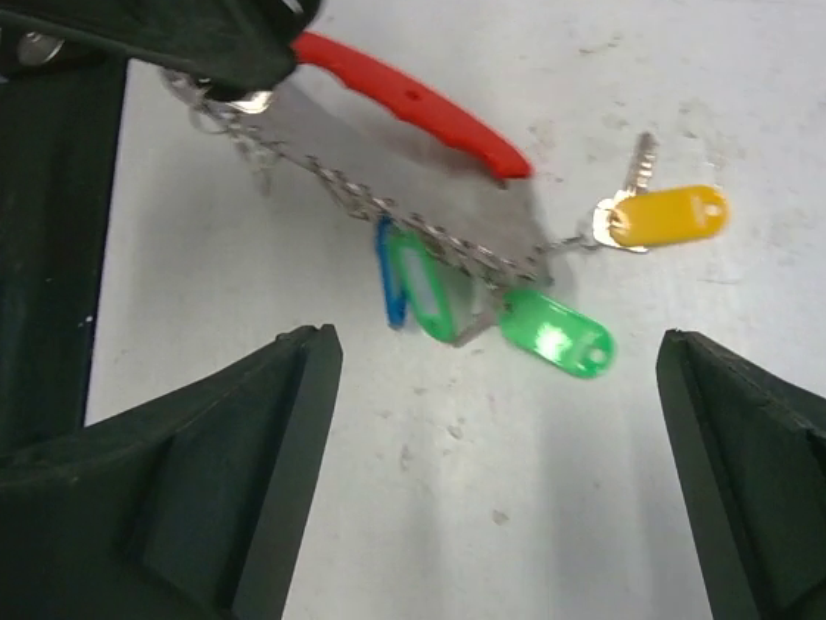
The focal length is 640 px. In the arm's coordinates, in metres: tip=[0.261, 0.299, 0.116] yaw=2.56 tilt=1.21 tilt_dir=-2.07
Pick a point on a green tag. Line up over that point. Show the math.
Green tag: pixel (546, 329)
Going straight down, the gripper lands at: (558, 399)
Error right in the picture ≈ -0.004 m
Error up in the picture ≈ 0.027 m
Picture right, in the arm's axes = (cos(yaw), sin(yaw)) = (cos(2.56), sin(2.56)) = (-0.836, 0.549)
Picture up, in the arm's axes = (-sin(yaw), cos(yaw)) = (-0.549, -0.836)
Move = error right · picture right + error up · picture up = -0.004 · (-0.836, 0.549) + 0.027 · (-0.549, -0.836) = (-0.011, -0.025) m
New position = tip + move = (0.261, 0.299) + (-0.011, -0.025) = (0.250, 0.274) m
Distance to move = √((-0.011)² + (-0.025)²) = 0.027 m
Lined up before the move (within 0.02 m)? 0.027 ≥ 0.02, so no
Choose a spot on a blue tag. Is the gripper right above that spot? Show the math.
Blue tag: pixel (395, 292)
Going straight down, the gripper lands at: (558, 399)
Error right in the picture ≈ -0.066 m
Error up in the picture ≈ 0.044 m
Picture right, in the arm's axes = (cos(yaw), sin(yaw)) = (cos(2.56), sin(2.56)) = (-0.836, 0.549)
Picture up, in the arm's axes = (-sin(yaw), cos(yaw)) = (-0.549, -0.836)
Move = error right · picture right + error up · picture up = -0.066 · (-0.836, 0.549) + 0.044 · (-0.549, -0.836) = (0.031, -0.073) m
New position = tip + move = (0.261, 0.299) + (0.031, -0.073) = (0.292, 0.226) m
Distance to move = √(0.031² + (-0.073)²) = 0.079 m
Lined up (within 0.02 m)? 0.079 ≥ 0.02, so no
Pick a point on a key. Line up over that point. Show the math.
Key: pixel (645, 148)
Going straight down, the gripper lands at: (558, 399)
Error right in the picture ≈ 0.040 m
Error up in the picture ≈ 0.105 m
Picture right, in the arm's axes = (cos(yaw), sin(yaw)) = (cos(2.56), sin(2.56)) = (-0.836, 0.549)
Picture up, in the arm's axes = (-sin(yaw), cos(yaw)) = (-0.549, -0.836)
Move = error right · picture right + error up · picture up = 0.040 · (-0.836, 0.549) + 0.105 · (-0.549, -0.836) = (-0.091, -0.066) m
New position = tip + move = (0.261, 0.299) + (-0.091, -0.066) = (0.170, 0.233) m
Distance to move = √((-0.091)² + (-0.066)²) = 0.112 m
Lined up before the move (within 0.02 m)? 0.112 ≥ 0.02, so no
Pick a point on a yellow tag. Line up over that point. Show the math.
Yellow tag: pixel (667, 215)
Going straight down, the gripper lands at: (558, 399)
Error right in the picture ≈ 0.046 m
Error up in the picture ≈ 0.071 m
Picture right, in the arm's axes = (cos(yaw), sin(yaw)) = (cos(2.56), sin(2.56)) = (-0.836, 0.549)
Picture up, in the arm's axes = (-sin(yaw), cos(yaw)) = (-0.549, -0.836)
Move = error right · picture right + error up · picture up = 0.046 · (-0.836, 0.549) + 0.071 · (-0.549, -0.836) = (-0.077, -0.034) m
New position = tip + move = (0.261, 0.299) + (-0.077, -0.034) = (0.184, 0.265) m
Distance to move = √((-0.077)² + (-0.034)²) = 0.084 m
Lined up before the move (within 0.02 m)? 0.084 ≥ 0.02, so no
